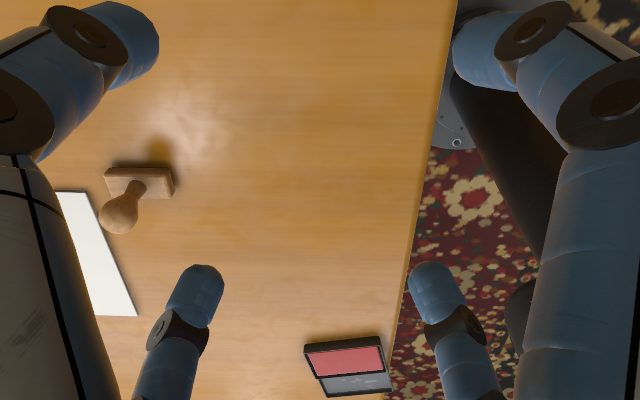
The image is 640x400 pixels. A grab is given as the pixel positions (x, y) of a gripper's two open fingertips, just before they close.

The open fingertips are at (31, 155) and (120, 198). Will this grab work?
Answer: No

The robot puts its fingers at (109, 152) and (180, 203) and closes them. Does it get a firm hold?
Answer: No

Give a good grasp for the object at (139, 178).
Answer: [[87, 183], [160, 226]]

